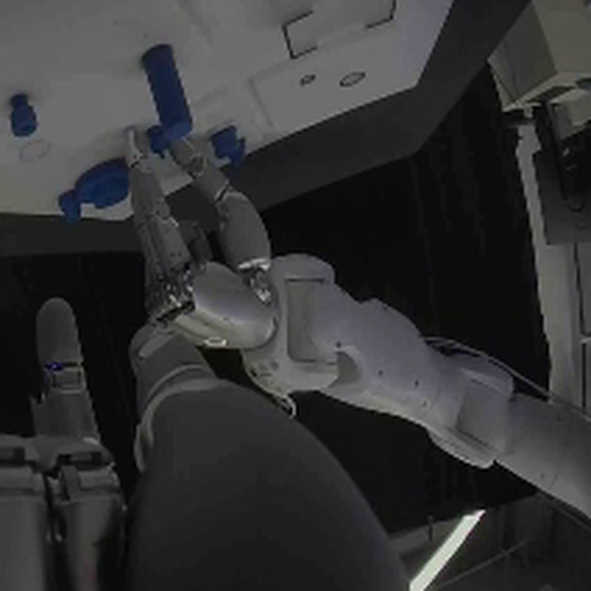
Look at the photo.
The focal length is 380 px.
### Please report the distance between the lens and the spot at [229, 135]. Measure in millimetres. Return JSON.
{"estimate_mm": 328}

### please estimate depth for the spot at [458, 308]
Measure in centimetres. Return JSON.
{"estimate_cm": 149.6}

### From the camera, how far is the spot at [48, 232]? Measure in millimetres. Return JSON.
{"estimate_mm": 380}

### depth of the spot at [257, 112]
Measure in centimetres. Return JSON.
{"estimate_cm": 33.1}

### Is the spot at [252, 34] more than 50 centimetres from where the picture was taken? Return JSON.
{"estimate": false}

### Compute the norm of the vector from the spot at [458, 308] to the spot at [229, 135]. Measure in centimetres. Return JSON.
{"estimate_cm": 136.8}

